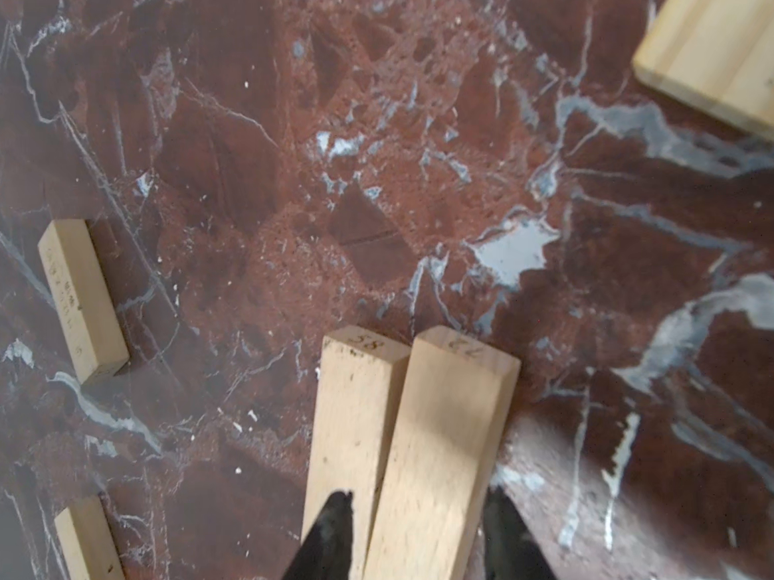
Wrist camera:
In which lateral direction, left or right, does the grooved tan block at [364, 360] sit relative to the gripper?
Left.
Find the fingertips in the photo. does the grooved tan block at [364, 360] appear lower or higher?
Higher.
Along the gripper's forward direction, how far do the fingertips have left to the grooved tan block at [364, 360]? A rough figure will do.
0.04 m.
